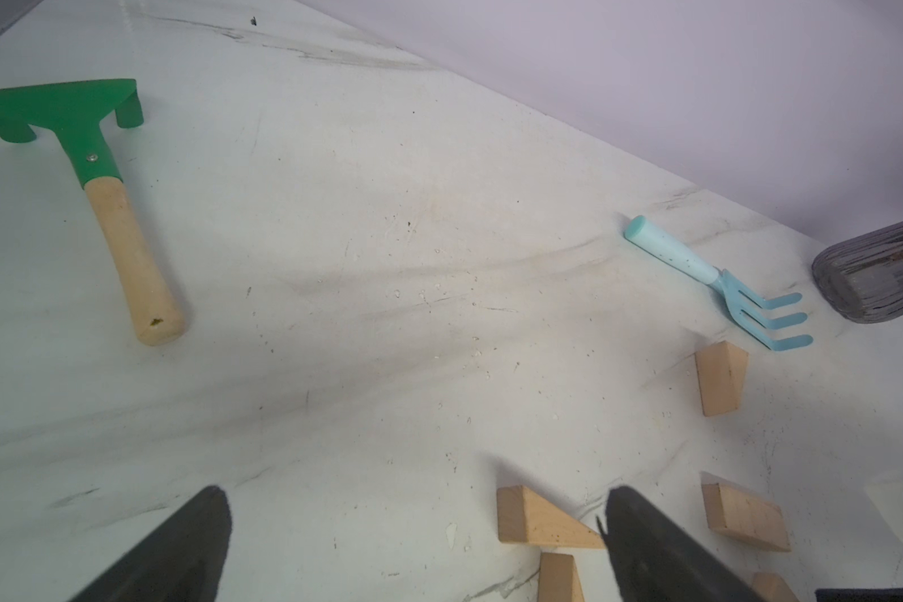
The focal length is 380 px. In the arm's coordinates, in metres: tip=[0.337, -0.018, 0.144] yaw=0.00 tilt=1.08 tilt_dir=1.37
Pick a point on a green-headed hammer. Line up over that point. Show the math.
Green-headed hammer: pixel (63, 117)
Where the gripper would land: (336, 533)
Offset right in the picture ≈ -0.176 m
Offset up in the picture ≈ 0.179 m
Picture right, in the arm's axes = (cos(yaw), sin(yaw)) = (cos(0.00), sin(0.00)) = (1.000, 0.000)
Picture up, in the arm's axes = (-sin(yaw), cos(yaw)) = (0.000, 1.000)
Move = offset right · picture right + offset up · picture up = -0.176 · (1.000, 0.000) + 0.179 · (0.000, 1.000) = (-0.176, 0.179) m
New position = tip + move = (0.337, -0.018) + (-0.176, 0.179) = (0.161, 0.161) m
Distance to move = √((-0.176)² + 0.179²) = 0.251 m
Lined up to begin with (within 0.02 m)? 0.251 ≥ 0.02, so no
